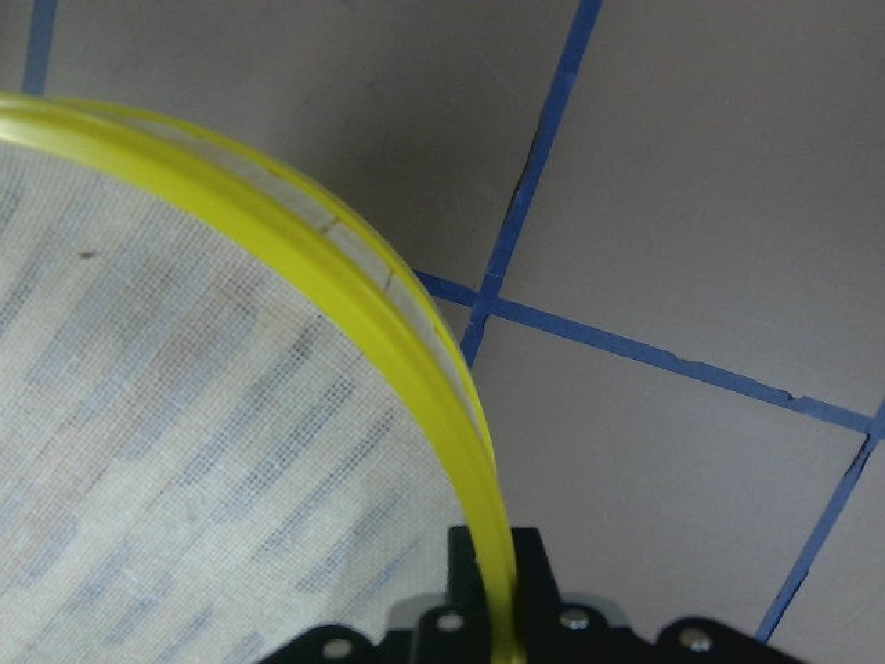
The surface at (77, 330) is 0.160 m above the work surface.
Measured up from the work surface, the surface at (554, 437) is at 0.000 m.
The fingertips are 0.190 m off the work surface.
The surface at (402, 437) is 0.173 m above the work surface.
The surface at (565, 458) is 0.000 m above the work surface.
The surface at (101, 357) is 0.159 m above the work surface.
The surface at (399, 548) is 0.173 m above the work surface.
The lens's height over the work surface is 0.326 m.
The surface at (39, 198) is 0.166 m above the work surface.
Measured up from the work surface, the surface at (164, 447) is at 0.157 m.
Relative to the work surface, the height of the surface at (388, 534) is 0.172 m.
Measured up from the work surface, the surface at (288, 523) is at 0.163 m.
